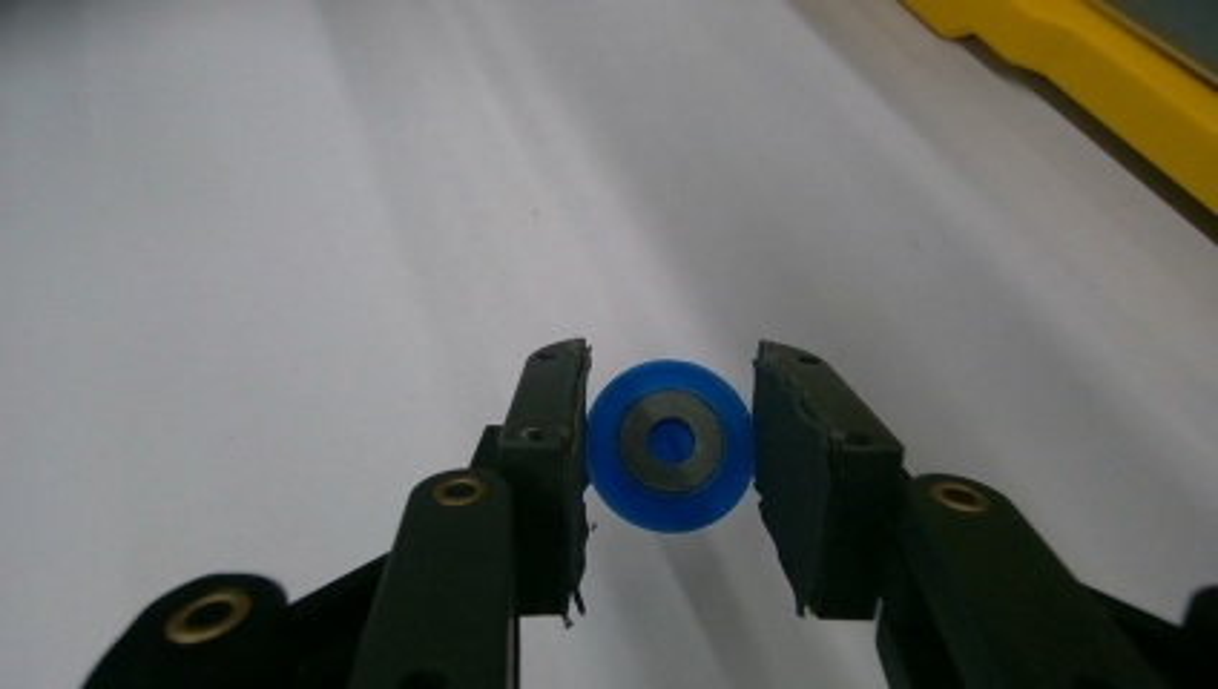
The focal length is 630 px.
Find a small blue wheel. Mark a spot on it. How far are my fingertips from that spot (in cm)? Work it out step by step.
Where the fingertips would meet: pixel (657, 381), depth: about 11.2 cm
Small blue wheel: pixel (670, 443), depth: about 8.7 cm
Ahead = object depth - fingertip depth = 8.7 - 11.2 = -2.5 cm
Right of the fingertips: about 0.0 cm
Down from the fingertips: about 0.7 cm
Total distance = sqrt(ahead^2 + right^2 + down^2) = sqrt((-2.5)^2 + 0.0^2 + 0.7^2) = 2.6 cm
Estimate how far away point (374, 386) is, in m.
0.161
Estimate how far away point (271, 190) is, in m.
0.196
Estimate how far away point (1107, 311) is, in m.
0.150
